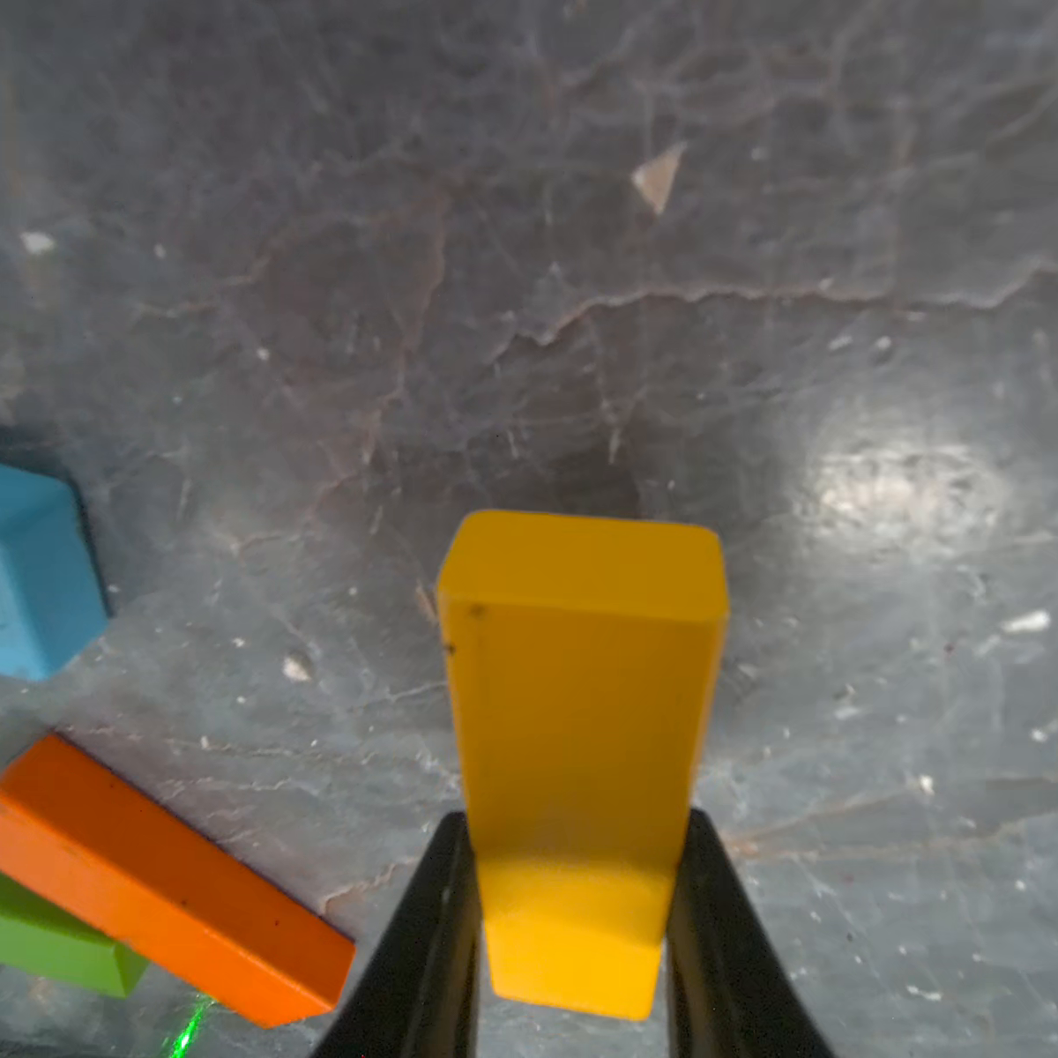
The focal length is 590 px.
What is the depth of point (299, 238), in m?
0.07
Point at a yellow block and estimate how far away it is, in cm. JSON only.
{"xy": [583, 839], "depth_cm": 8.0}
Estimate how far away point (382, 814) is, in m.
0.12
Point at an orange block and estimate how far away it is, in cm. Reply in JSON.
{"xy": [65, 828], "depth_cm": 11.9}
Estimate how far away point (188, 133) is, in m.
0.06
